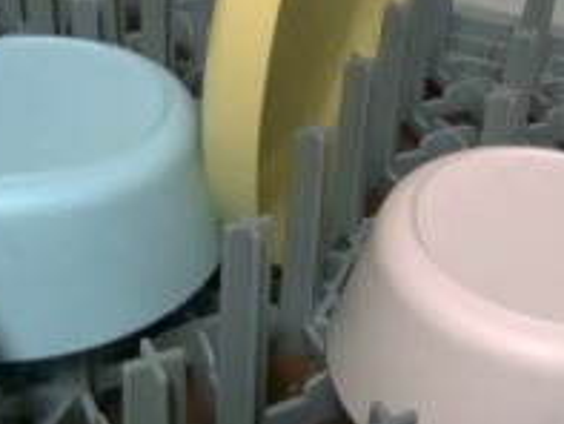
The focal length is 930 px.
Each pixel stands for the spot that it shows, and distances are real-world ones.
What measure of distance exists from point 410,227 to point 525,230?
3.2 centimetres

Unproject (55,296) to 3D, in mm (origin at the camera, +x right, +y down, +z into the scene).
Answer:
(-59, 22, 271)

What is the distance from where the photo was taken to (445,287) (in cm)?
23.2

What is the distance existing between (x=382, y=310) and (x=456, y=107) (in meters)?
0.253

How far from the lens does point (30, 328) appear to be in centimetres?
27.3

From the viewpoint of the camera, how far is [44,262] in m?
0.265

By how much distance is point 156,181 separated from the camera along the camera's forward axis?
27.6 cm

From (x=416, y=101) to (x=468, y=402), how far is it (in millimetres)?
258

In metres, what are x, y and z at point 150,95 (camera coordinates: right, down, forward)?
(-0.039, -0.037, 0.302)

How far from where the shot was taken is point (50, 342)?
27.7 cm

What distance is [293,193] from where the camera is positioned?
0.307 metres

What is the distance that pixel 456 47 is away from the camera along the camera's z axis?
0.528 meters

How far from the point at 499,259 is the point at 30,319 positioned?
12.8 centimetres

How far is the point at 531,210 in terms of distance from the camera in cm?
25.7

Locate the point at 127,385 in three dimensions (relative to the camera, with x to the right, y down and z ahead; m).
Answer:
(-0.032, 0.037, 0.215)

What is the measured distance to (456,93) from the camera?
47.1 cm

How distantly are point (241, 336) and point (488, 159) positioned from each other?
0.089m
